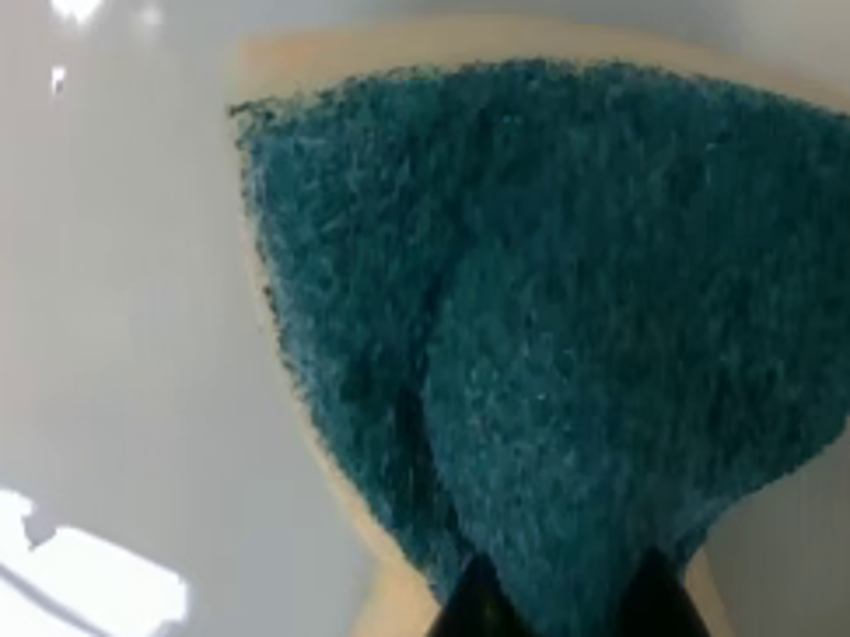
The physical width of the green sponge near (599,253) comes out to 4.8 cm.
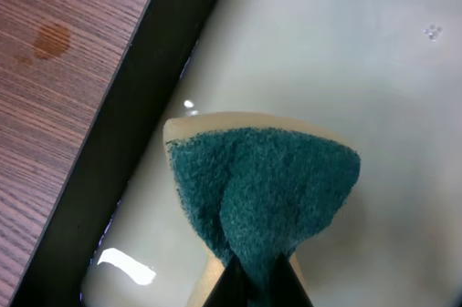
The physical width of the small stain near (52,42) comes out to 1.8 cm.
